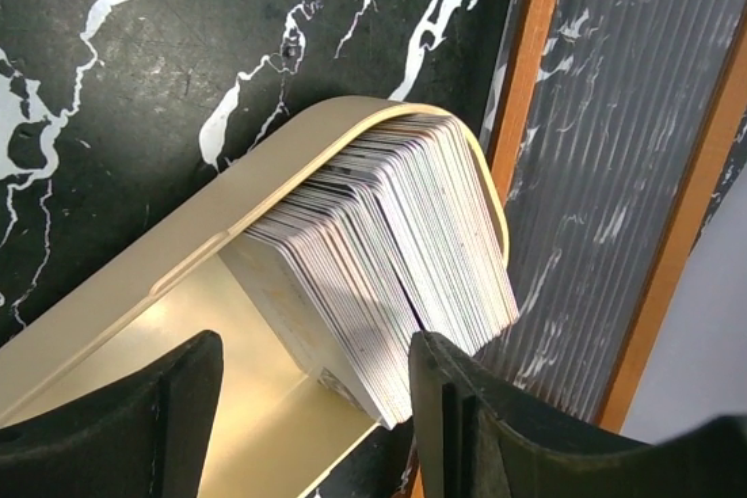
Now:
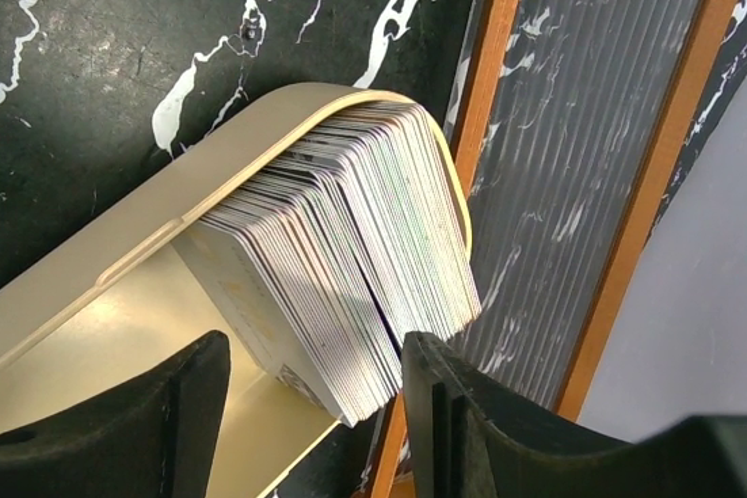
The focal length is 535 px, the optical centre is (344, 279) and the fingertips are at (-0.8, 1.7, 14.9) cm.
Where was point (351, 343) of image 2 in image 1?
[388, 348]
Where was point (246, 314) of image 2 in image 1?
[288, 320]
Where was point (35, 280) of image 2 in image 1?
[95, 289]
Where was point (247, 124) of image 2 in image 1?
[288, 139]
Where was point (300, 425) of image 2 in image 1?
[340, 426]
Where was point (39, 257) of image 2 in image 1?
[98, 267]
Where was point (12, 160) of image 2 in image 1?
[74, 179]
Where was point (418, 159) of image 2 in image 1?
[453, 170]
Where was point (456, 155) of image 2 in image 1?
[492, 162]
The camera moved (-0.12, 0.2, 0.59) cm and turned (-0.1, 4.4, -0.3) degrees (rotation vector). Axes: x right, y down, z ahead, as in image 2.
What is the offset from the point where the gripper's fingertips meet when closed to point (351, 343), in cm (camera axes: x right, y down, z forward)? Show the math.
Same point in image 1: (388, 348)
Lens distortion: small
Without the rotation = (388, 348) rotated by (0.1, -4.4, 0.3) degrees = (346, 347)
Shift in x = 346 - 351 = -5 px, too small to triangulate
Depth by eye: about 15.8 cm
Right of the camera = (x - centre x) * depth / focal length = (351 - 344) * 15.8 / 535 = 0.2 cm
Down from the camera = (y - centre y) * depth / focal length = (343 - 279) * 15.8 / 535 = 1.9 cm
Offset = (right, down, depth) - fingertips = (0.2, 1.9, 15.8) - (-0.8, 1.7, 14.9) = (1.0, 0.2, 0.9) cm
Between the fingers? yes
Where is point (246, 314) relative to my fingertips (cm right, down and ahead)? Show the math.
Same point in image 1: (288, 320)
Lens distortion: small
Without the rotation = (288, 320) rotated by (0.1, -4.4, 0.3) degrees = (246, 319)
Shift in y = 319 - 314 = 5 px, too small to triangulate
Depth by eye: about 16.7 cm
Right of the camera = (x - centre x) * depth / focal length = (246 - 344) * 16.7 / 535 = -3.1 cm
Down from the camera = (y - centre y) * depth / focal length = (314 - 279) * 16.7 / 535 = 1.1 cm
Offset = (right, down, depth) - fingertips = (-3.1, 1.1, 16.7) - (-0.8, 1.7, 14.9) = (-2.3, -0.6, 1.8) cm
Between the fingers? no
